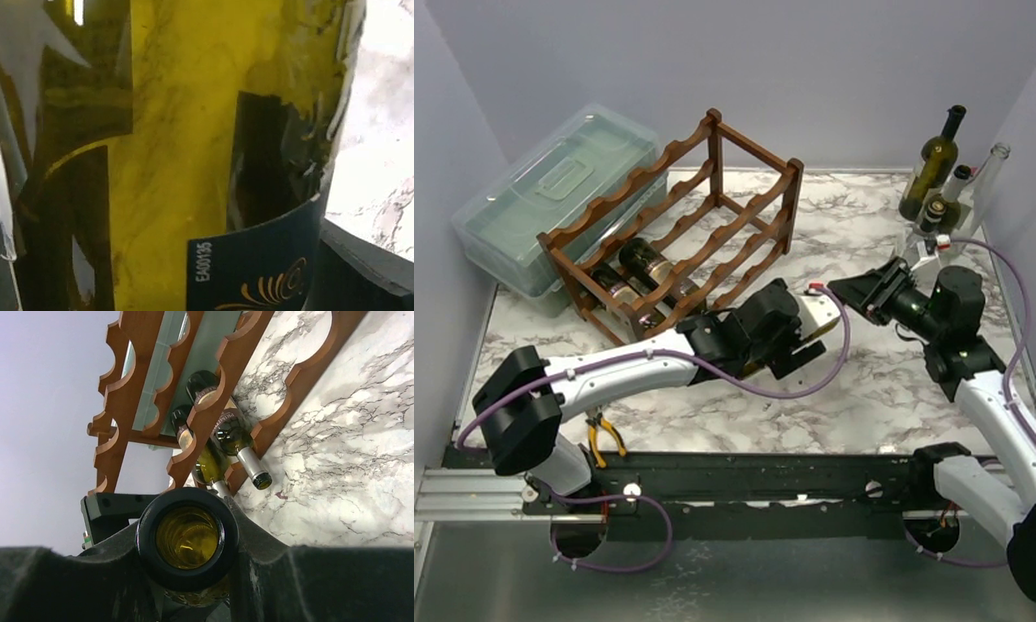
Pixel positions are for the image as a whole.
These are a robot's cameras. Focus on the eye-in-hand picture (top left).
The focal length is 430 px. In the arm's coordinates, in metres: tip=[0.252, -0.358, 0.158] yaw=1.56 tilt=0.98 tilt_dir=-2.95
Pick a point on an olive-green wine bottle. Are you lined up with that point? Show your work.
Olive-green wine bottle: at (153, 107)
Where the gripper would land, going straight down: (226, 199)
Offset right in the image ~ 0.027 m, after correcting for the viewing angle (in raw pixels, the point is left of the landing spot)
Offset up in the image ~ 0.020 m
Image right, in the arm's axes = (cos(yaw), sin(yaw)) = (cos(1.56), sin(1.56)) = (0.011, 1.000)
Image up, in the arm's axes = (-sin(yaw), cos(yaw)) = (-1.000, 0.011)
Move = offset right * image right + offset up * image up = 0.027 * (0.011, 1.000) + 0.020 * (-1.000, 0.011) = (-0.020, 0.027) m
Goal = tip + move = (0.252, -0.358) + (-0.020, 0.027) = (0.232, -0.331) m
Distance to move = sqrt((-0.020)**2 + 0.027**2) = 0.034 m
Lined up (within 0.02 m)? 0.034 >= 0.02, so no
